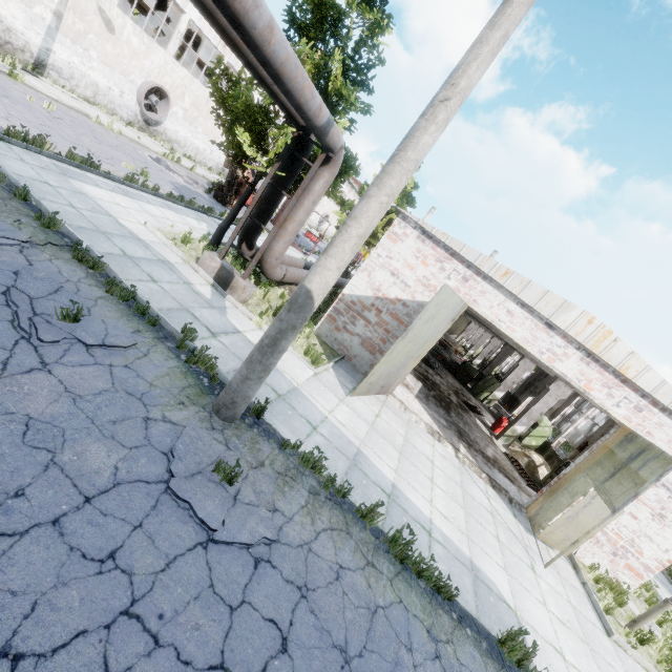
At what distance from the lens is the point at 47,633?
247 centimetres

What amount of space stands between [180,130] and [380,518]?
31248 millimetres

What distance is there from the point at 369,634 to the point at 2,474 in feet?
14.0

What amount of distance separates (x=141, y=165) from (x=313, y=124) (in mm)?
13121

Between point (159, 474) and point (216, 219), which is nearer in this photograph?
point (159, 474)

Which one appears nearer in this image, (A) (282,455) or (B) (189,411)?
(B) (189,411)

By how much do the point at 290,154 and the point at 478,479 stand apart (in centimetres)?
1128

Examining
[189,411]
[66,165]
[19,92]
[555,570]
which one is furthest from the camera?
[19,92]

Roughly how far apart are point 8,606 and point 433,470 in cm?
833

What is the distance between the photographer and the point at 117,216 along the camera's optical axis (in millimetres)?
9453

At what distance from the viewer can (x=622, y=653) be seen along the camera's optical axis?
24.3 feet

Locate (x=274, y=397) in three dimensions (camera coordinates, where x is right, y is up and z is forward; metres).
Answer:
(-1.28, -1.28, 6.99)

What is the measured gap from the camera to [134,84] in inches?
865

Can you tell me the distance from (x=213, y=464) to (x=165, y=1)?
4616 cm

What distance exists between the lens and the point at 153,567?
10.6 feet

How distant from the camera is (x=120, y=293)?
6.31 metres

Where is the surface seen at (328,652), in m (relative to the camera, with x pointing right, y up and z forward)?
(-0.08, -3.38, 3.59)

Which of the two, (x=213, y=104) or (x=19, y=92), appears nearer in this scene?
(x=19, y=92)

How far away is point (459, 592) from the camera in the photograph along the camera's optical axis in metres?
5.67

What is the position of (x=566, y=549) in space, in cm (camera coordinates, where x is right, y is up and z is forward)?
(547, -507, 797)

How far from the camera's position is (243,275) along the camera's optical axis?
9.95 metres

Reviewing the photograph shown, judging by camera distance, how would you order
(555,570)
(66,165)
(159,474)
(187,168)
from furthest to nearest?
(187,168) → (66,165) → (555,570) → (159,474)

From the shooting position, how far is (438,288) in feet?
35.3
